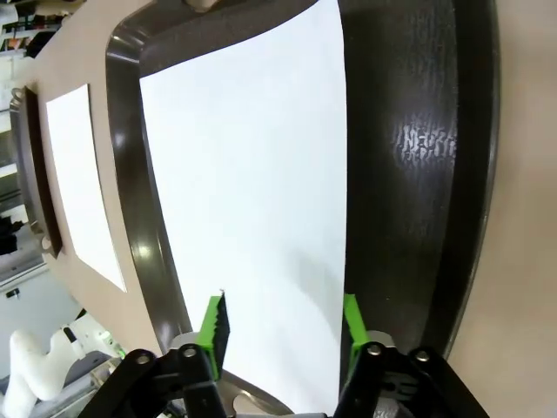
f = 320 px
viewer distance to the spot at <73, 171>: 412 millimeters
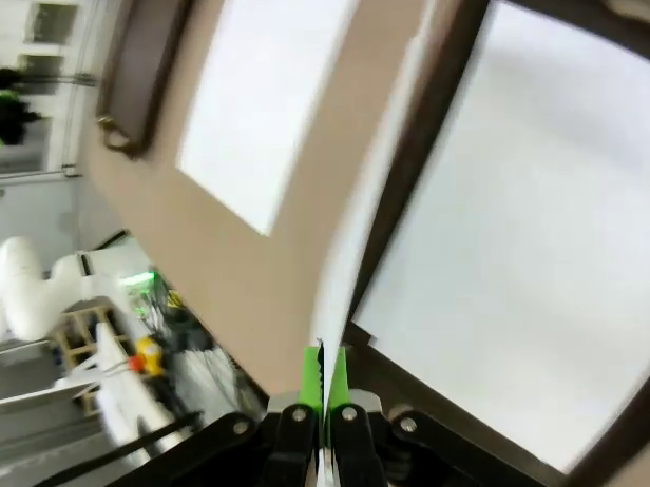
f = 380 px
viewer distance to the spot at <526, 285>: 244 millimeters
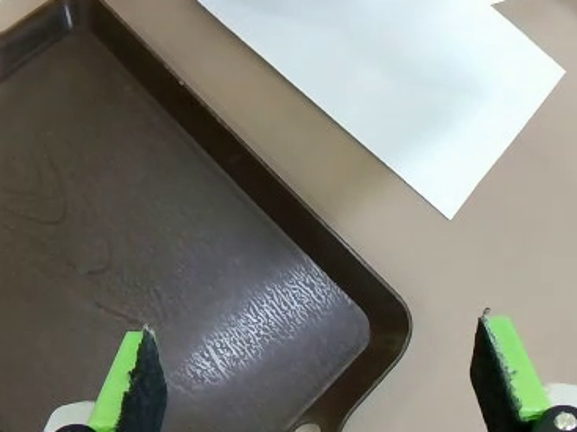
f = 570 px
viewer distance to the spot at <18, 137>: 408 millimeters
